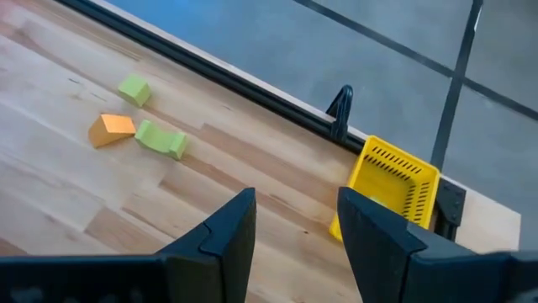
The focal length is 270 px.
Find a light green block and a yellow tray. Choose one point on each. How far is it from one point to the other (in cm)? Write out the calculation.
Light green block: at (135, 92), depth ≈ 38.2 cm
Yellow tray: at (392, 177), depth ≈ 42.6 cm
Difference across the image ≈ 40.2 cm
Depth difference = 42.6 - 38.2 = 4.4 cm
Straight-line distance = √(difference across the image² + depth difference²) = √(40.2² + 4.4²) = 40.4 cm
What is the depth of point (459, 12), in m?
2.051
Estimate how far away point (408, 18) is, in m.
1.923
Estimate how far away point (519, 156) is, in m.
1.625
